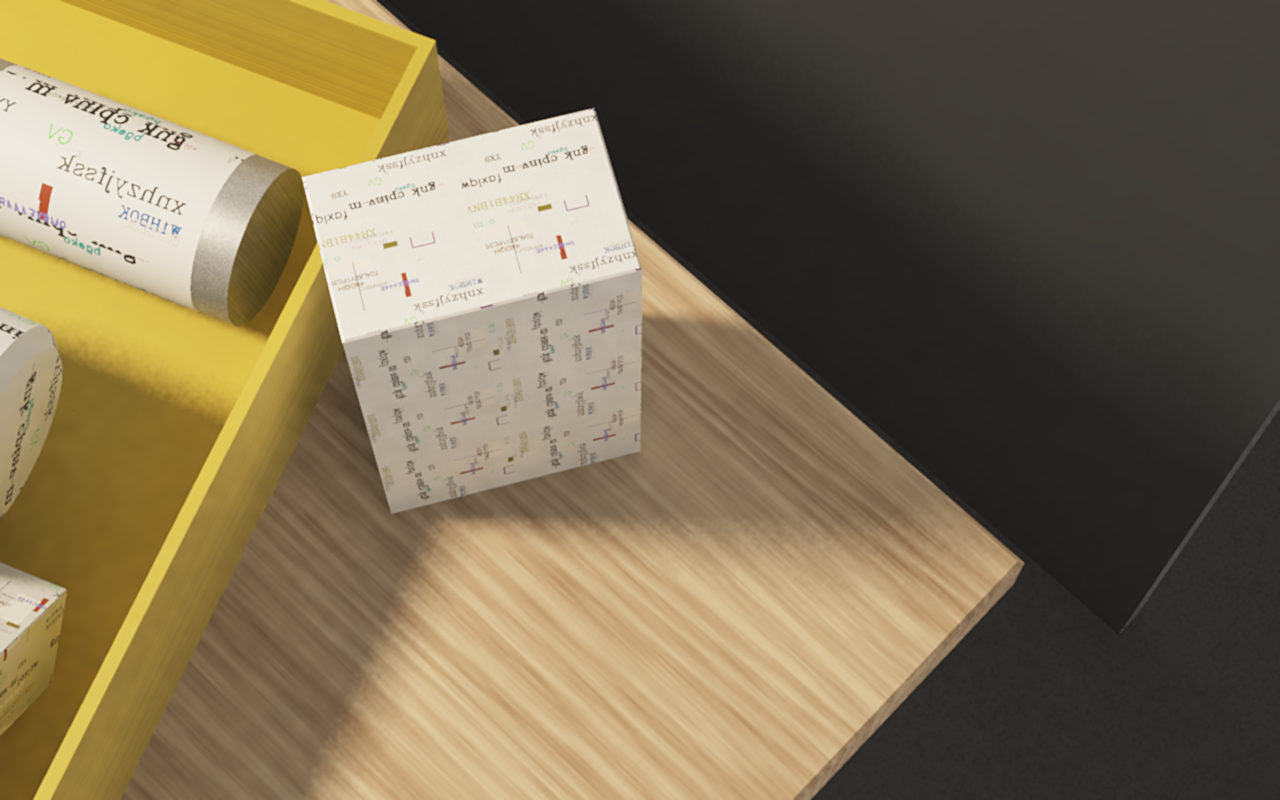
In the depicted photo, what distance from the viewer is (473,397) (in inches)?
31.85

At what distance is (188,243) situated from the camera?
867mm

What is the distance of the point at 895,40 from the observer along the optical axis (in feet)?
4.065

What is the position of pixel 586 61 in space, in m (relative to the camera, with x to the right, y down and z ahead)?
(-0.036, -0.225, 1.579)

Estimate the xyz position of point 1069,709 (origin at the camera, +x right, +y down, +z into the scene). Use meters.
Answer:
(0.287, 0.207, 1.589)

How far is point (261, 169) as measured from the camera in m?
0.879

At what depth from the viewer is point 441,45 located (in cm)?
176.9

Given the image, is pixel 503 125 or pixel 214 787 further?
pixel 503 125

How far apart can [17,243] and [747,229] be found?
2.377ft

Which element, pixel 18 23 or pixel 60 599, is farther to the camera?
pixel 18 23

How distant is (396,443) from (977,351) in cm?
68.3

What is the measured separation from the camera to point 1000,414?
148.8 cm

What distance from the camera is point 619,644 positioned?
87.4 cm

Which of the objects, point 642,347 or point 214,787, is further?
point 642,347

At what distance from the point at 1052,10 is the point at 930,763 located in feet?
2.072

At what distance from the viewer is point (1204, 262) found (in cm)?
116.7

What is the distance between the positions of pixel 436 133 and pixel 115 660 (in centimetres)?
25.4
